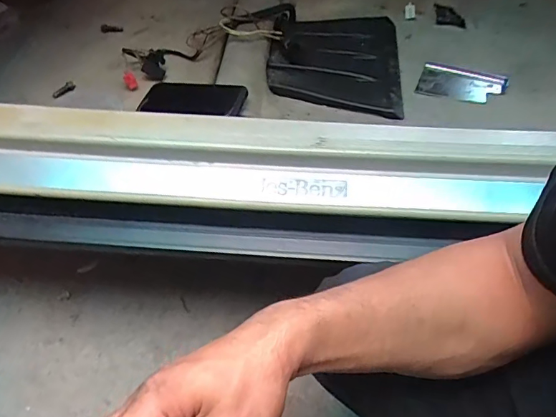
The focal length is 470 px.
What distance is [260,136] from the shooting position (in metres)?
0.51

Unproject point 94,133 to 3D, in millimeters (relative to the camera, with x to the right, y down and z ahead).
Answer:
(-207, -85, 526)

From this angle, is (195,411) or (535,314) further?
(535,314)

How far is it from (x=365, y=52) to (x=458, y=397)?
2.118 ft

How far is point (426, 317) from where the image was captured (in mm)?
331

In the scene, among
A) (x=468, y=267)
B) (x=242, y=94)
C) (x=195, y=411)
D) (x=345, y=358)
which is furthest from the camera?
(x=242, y=94)

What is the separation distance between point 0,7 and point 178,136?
0.78m

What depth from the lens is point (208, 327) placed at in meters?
0.75

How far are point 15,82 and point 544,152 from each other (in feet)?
2.94

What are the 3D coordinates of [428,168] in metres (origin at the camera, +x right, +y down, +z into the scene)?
(0.162, -0.043, 0.506)

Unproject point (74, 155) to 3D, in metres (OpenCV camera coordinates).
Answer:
(-0.233, -0.060, 0.531)

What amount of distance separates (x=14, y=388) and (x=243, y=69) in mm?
609

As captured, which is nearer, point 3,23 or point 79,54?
point 79,54

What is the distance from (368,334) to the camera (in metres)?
0.32

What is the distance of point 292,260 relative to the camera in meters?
0.52

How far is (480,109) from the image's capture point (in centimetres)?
81.8

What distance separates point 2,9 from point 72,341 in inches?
29.25

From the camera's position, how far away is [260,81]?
30.57 inches

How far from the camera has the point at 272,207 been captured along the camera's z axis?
499 mm

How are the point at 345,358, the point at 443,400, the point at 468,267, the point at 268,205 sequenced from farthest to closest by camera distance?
the point at 268,205 → the point at 443,400 → the point at 468,267 → the point at 345,358

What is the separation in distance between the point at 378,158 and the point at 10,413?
639mm

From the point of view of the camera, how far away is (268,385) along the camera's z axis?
0.27 meters

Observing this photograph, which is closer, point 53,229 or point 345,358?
point 345,358
